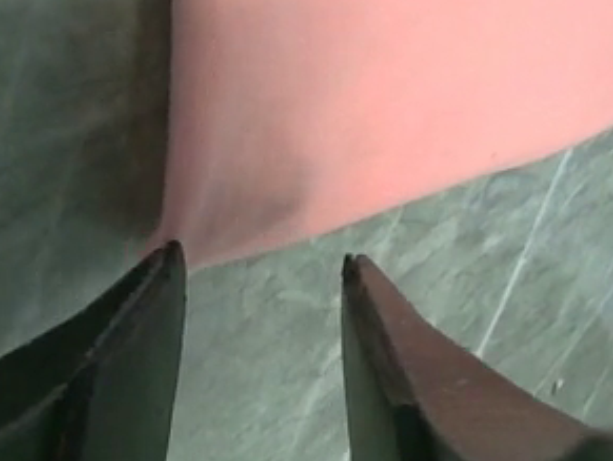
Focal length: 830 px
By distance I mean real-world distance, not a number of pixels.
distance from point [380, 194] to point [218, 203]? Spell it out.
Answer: two inches
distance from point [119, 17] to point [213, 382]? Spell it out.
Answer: four inches
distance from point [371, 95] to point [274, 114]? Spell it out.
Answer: one inch
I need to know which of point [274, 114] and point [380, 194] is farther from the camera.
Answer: point [380, 194]
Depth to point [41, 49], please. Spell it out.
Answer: five inches
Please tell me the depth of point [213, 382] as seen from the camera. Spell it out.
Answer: eight inches
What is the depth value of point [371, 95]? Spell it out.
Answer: seven inches
